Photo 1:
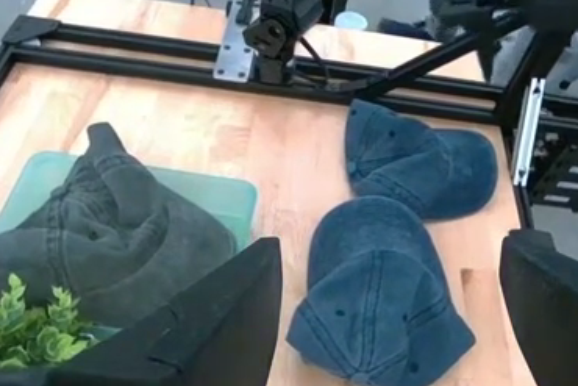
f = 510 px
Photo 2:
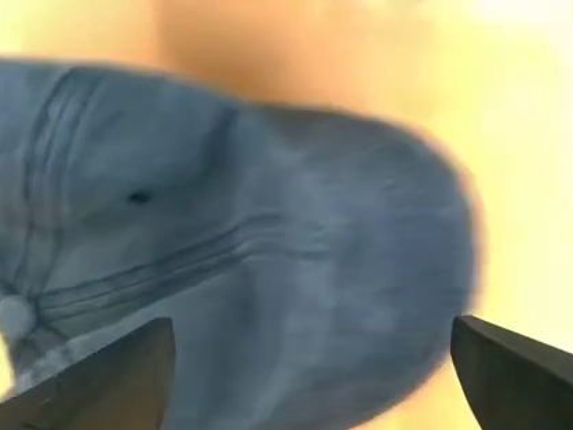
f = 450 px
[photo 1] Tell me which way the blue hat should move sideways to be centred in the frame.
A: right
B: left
B: left
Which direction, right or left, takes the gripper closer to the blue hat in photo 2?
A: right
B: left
B: left
